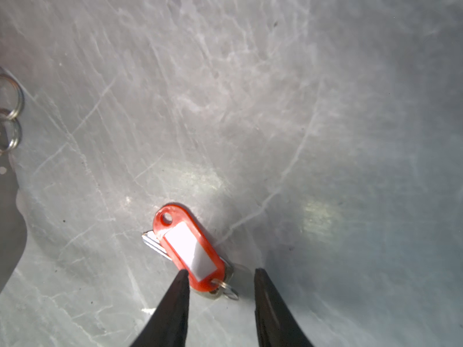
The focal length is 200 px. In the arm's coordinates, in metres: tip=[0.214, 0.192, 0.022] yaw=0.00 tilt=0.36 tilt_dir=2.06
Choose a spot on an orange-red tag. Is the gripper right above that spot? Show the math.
Orange-red tag: pixel (190, 251)
Going straight down, the gripper lands at: (222, 265)
Error right in the image ≈ -0.017 m
Error up in the image ≈ 0.006 m
Image right, in the arm's axes = (cos(yaw), sin(yaw)) = (cos(0.00), sin(0.00)) = (1.000, 0.000)
Image up, in the arm's axes = (-sin(yaw), cos(yaw)) = (0.000, 1.000)
Move = error right * image right + error up * image up = -0.017 * (1.000, 0.000) + 0.006 * (0.000, 1.000) = (-0.017, 0.006) m
New position = tip + move = (0.214, 0.192) + (-0.017, 0.006) = (0.197, 0.198) m
Distance to move = sqrt((-0.017)^2 + 0.006^2) = 0.018 m
Lined up (within 0.02 m)? 0.018 < 0.02, so yes
